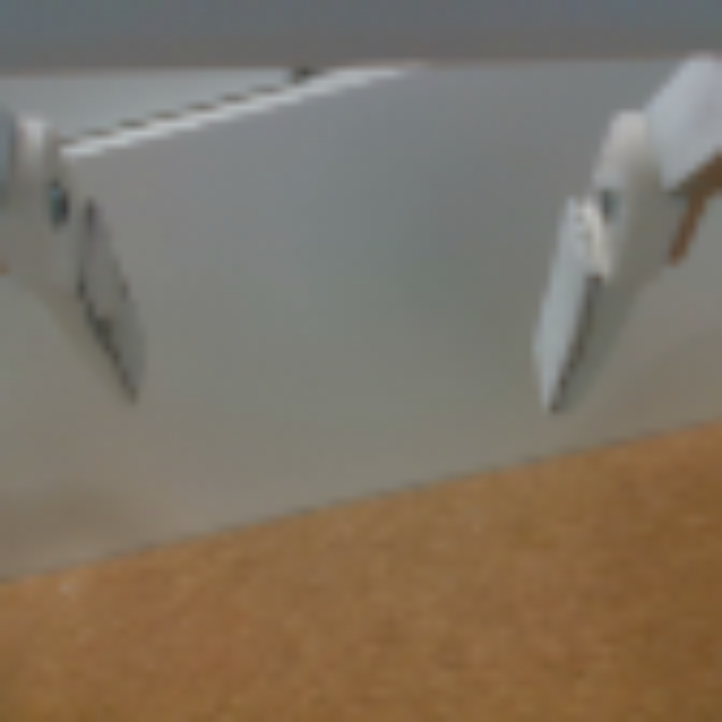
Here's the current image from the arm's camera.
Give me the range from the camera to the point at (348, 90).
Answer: I'd estimate 490 millimetres.
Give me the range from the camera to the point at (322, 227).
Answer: I'd estimate 518 millimetres.
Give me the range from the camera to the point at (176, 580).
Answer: I'd estimate 581 millimetres.
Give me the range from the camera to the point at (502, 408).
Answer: I'd estimate 568 millimetres.
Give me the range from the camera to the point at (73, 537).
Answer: I'd estimate 625 millimetres.
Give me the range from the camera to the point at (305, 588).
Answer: I'd estimate 544 millimetres.
